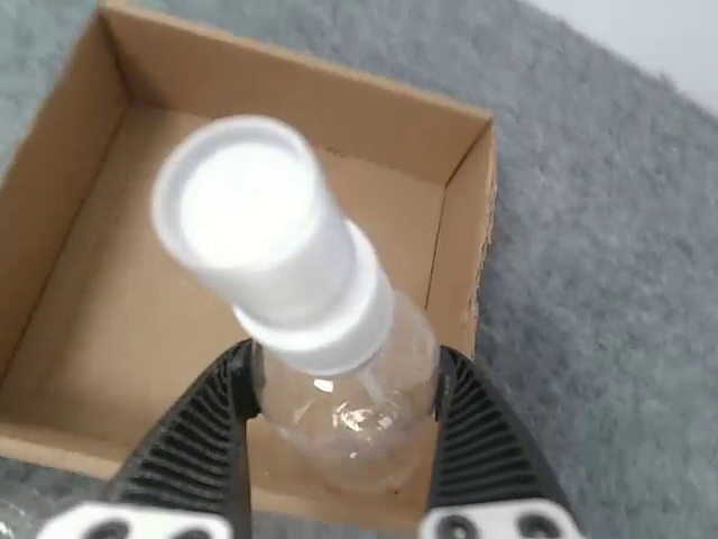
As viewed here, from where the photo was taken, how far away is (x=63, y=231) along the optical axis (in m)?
0.247

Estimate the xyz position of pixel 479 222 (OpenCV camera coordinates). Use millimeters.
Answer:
(53, -23, 244)

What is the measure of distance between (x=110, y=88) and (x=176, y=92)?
0.033m

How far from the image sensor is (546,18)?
0.373 metres

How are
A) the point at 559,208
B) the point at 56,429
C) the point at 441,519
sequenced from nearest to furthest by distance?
1. the point at 441,519
2. the point at 56,429
3. the point at 559,208

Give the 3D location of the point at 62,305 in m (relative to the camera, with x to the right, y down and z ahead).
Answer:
(-0.144, 0.017, 0.238)

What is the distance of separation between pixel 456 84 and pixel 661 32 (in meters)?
0.150

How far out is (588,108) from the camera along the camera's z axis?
0.361 meters

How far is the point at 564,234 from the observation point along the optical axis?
301mm

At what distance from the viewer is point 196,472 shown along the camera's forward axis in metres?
0.090

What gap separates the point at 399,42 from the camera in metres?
0.351

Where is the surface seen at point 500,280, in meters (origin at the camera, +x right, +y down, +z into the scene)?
(0.075, 0.006, 0.288)

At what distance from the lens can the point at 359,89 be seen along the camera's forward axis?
25.5 cm

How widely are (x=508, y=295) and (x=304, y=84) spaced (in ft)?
0.518

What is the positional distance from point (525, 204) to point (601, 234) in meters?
0.048

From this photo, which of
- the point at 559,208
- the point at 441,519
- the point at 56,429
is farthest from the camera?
the point at 559,208

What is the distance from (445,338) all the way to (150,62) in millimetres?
207

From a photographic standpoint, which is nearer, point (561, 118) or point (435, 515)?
point (435, 515)

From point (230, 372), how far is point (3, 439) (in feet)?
0.340

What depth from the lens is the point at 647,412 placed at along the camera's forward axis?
264 mm

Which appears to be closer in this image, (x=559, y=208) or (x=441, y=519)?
(x=441, y=519)

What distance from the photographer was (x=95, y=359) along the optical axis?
0.760 feet

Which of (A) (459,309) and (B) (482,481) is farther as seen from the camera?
(A) (459,309)
